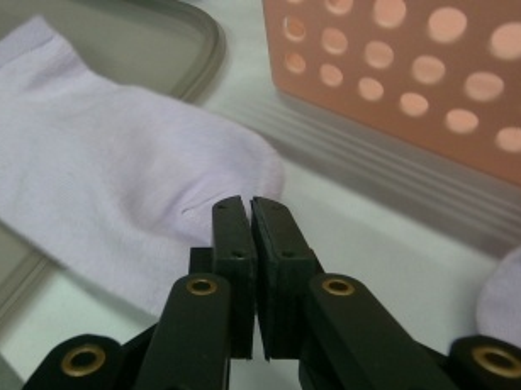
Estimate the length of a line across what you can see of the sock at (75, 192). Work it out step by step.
Physical size: about 7.9 cm
Endpoints: (44, 251), (132, 87)
Size in pixels = sqrt((132 - 44)^2 + (251 - 87)^2) = 186 px
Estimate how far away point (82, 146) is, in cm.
14.6
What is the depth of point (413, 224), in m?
0.126
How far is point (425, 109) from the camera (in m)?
0.119
